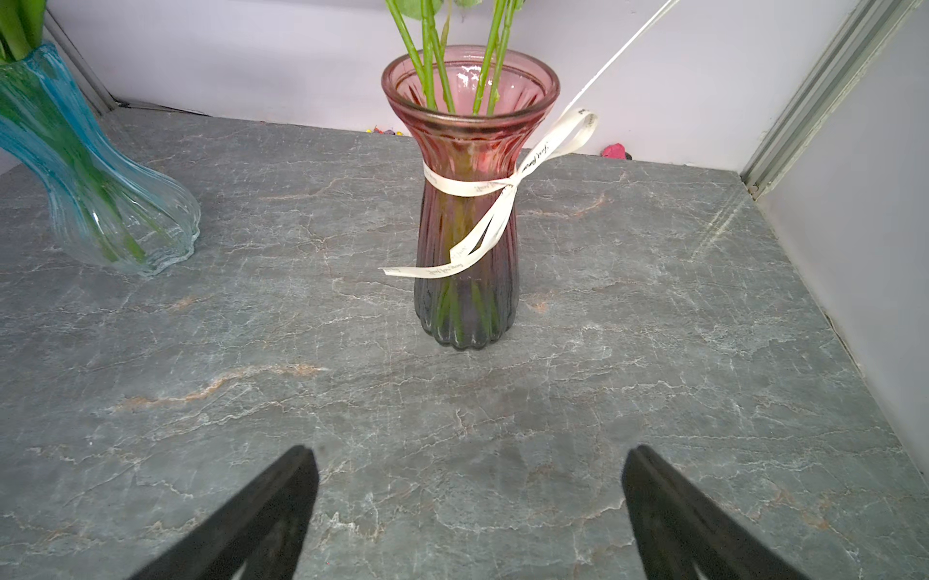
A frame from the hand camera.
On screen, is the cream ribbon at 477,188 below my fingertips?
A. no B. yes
A. no
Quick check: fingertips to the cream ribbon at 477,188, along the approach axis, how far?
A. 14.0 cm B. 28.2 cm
A. 14.0 cm
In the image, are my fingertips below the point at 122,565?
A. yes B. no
B. no
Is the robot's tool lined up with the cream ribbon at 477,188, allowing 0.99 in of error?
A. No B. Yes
A. No
